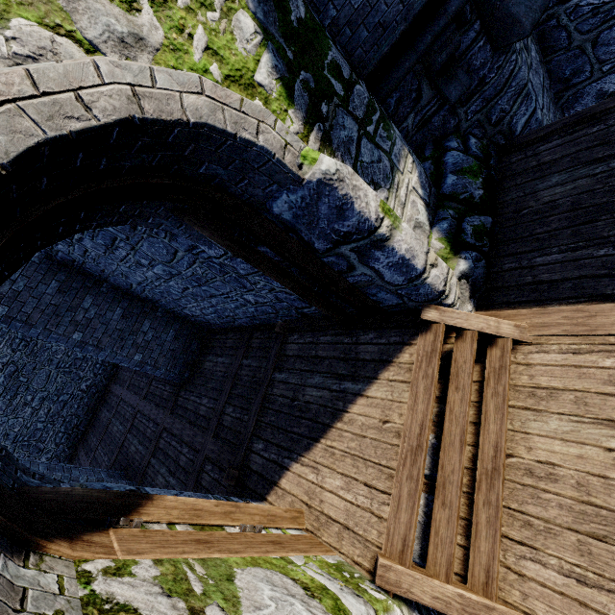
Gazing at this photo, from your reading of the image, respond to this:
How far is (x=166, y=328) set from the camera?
29.7ft

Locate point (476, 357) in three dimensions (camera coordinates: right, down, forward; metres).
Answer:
(1.96, 0.59, 3.58)

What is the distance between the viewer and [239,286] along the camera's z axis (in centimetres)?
554

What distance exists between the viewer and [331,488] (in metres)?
3.56

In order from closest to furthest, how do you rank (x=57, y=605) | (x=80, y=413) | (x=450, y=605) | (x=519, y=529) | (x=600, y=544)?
1. (x=57, y=605)
2. (x=600, y=544)
3. (x=450, y=605)
4. (x=519, y=529)
5. (x=80, y=413)

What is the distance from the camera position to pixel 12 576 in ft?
4.72

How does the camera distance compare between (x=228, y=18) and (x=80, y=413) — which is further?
(x=80, y=413)

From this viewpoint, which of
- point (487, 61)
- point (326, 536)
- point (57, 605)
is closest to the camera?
point (57, 605)

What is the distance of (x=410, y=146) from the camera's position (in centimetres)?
454

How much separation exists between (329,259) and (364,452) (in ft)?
7.17

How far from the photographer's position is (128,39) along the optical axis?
1.71m

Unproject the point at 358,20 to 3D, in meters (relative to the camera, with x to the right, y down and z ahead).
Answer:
(0.53, -2.94, 3.15)

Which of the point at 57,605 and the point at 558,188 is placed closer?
the point at 57,605

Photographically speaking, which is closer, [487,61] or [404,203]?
[404,203]

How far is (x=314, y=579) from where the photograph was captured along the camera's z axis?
2496mm

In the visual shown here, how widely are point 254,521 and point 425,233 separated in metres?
3.74

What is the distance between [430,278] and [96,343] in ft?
27.1

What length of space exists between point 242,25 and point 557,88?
695cm

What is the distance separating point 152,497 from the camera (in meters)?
2.61

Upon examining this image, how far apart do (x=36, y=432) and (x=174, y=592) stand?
18048 millimetres

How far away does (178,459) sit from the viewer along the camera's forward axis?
750 cm

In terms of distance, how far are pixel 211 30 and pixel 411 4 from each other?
7.96 ft

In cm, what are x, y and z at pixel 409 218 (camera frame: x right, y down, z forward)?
(119, -103, 358)
